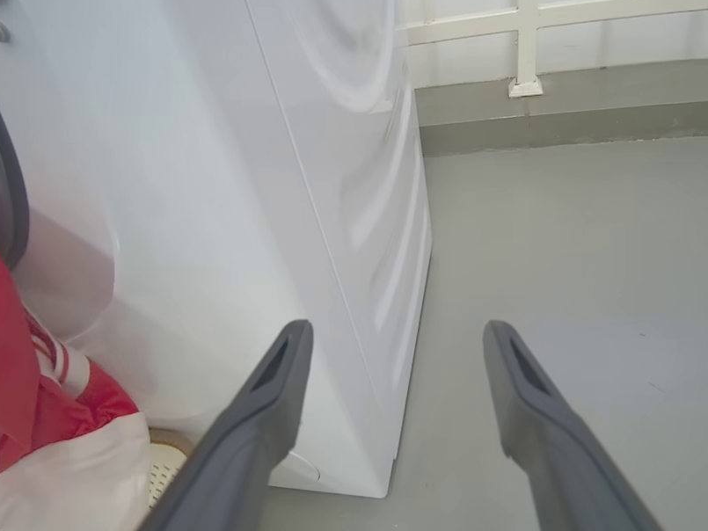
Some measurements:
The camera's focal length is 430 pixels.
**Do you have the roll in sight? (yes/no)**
no

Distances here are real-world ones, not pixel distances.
**How far does the point at (438, 91) sit from the point at (245, 240)? Answer in a sentence.**
I get 32.5 inches.

**Any idea how far the washing machine at (217, 167) is from the point at (642, 447)? Tell me briefly.**
Estimated: 16.7 inches.

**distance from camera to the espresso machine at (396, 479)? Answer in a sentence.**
This photo doesn't show any espresso machine.

